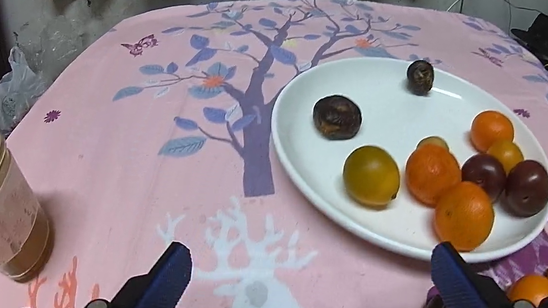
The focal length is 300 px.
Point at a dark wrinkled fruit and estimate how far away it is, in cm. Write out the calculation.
Position in the image: (337, 116)
Endpoints: (313, 117), (361, 117)
Span in the image = 361 - 313 = 48 px
True span ≈ 4.1 cm
Depth = focal length · true span / span in the image = 300 · 4.1 / 48 = 25.6 cm
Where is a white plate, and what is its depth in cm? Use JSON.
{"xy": [396, 116], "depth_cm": 28.7}
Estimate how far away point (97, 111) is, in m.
0.27
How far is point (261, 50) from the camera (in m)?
0.38
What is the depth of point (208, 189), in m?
0.21
